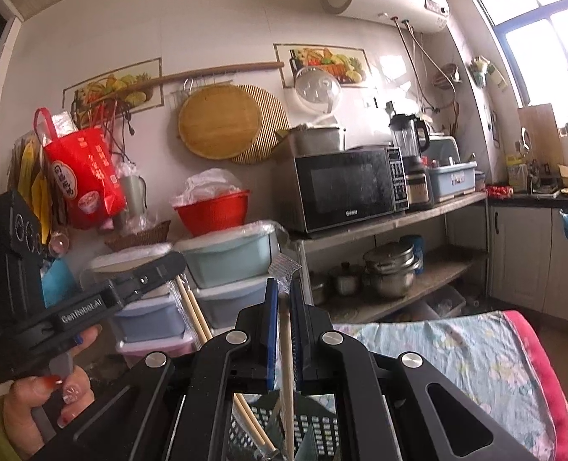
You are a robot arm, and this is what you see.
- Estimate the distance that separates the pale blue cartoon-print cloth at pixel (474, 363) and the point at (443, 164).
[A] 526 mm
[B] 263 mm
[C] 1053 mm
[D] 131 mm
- C
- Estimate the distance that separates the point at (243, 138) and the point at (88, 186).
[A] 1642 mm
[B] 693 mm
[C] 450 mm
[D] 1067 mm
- B
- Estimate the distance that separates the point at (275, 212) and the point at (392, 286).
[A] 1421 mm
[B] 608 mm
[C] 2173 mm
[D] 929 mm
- B
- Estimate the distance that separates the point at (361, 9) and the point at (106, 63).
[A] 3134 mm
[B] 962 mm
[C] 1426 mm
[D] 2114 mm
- C
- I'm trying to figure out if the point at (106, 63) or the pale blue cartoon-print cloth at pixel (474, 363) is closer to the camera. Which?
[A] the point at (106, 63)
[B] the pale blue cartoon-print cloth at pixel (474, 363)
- B
